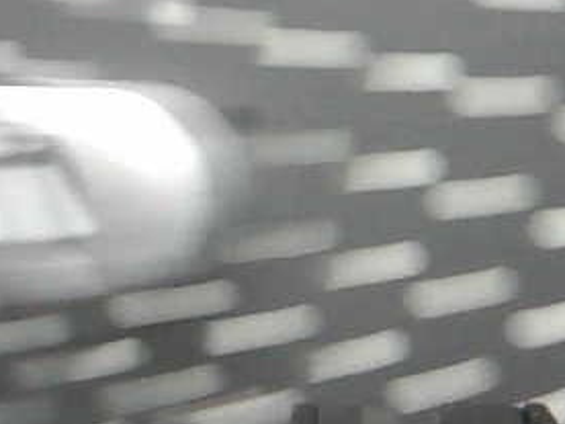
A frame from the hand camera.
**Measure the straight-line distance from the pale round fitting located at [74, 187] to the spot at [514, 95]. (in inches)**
2.9 in

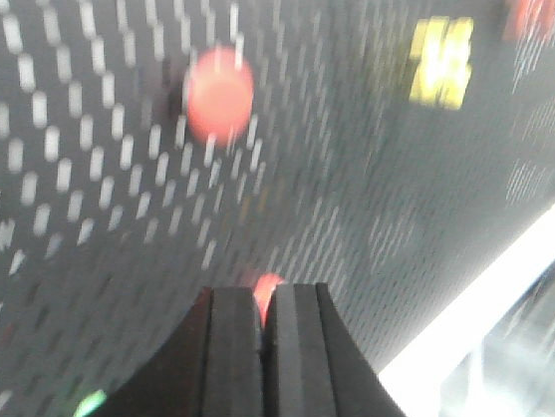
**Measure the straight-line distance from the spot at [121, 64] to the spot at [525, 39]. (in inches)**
17.7 in

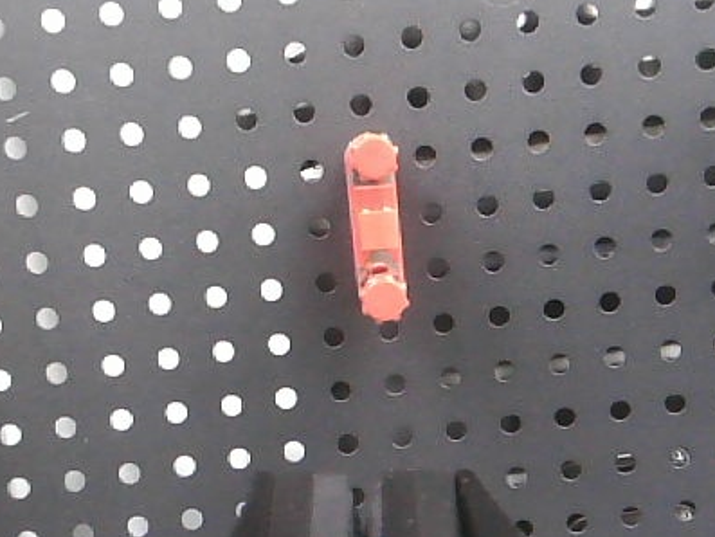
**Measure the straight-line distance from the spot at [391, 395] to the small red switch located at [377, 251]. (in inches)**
2.0 in

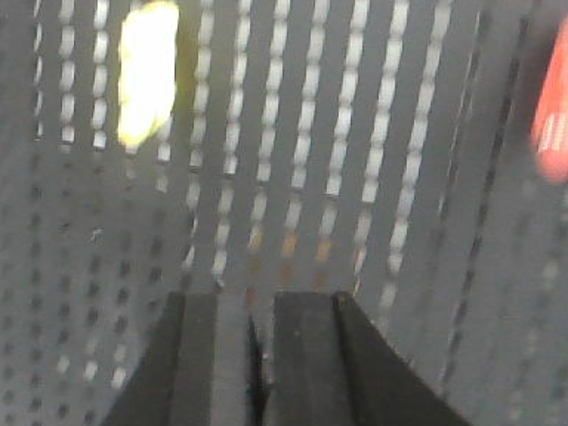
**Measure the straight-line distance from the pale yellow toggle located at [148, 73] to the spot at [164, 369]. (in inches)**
8.7 in

